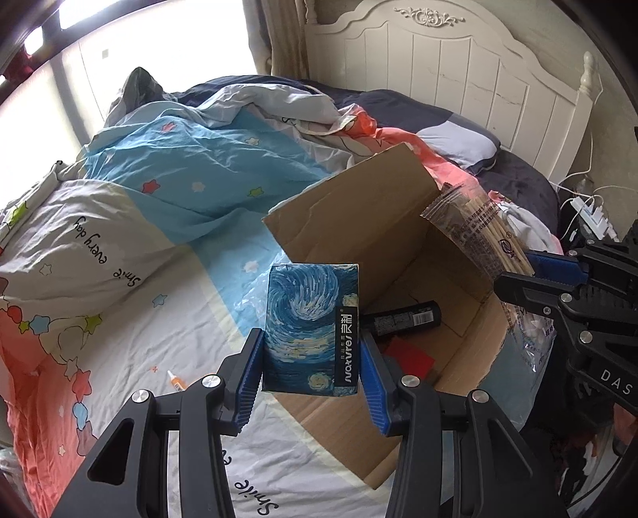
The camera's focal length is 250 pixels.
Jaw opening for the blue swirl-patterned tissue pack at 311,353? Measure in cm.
About 4.3 cm across.

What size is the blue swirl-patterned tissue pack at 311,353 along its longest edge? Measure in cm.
About 6.2 cm, I think.

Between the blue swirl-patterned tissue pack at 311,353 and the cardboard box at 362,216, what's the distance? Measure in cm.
About 17.9 cm, straight-line.

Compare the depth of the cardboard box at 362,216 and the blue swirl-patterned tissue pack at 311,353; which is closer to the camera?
The blue swirl-patterned tissue pack is closer to the camera.

